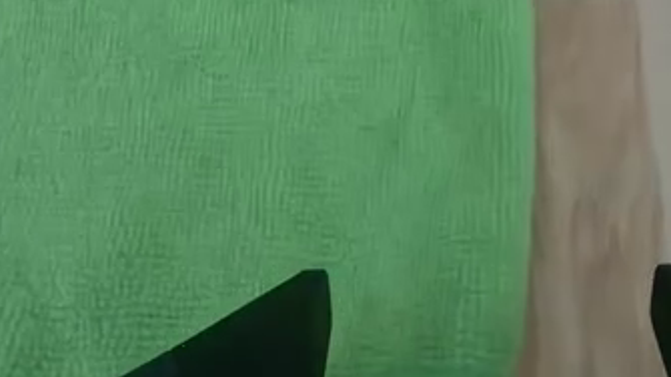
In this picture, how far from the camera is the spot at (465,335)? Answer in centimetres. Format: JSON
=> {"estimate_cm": 12}
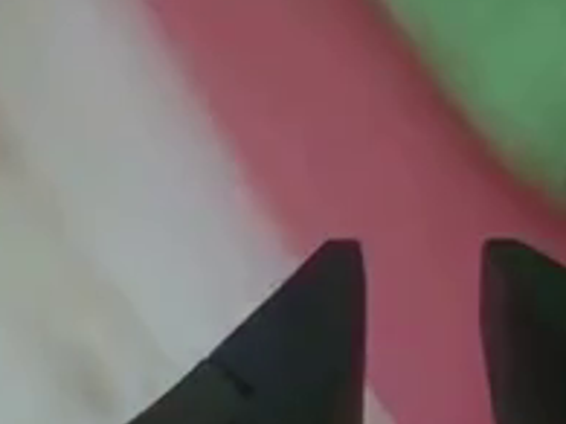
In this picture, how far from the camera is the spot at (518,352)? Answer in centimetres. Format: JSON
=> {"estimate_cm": 10}
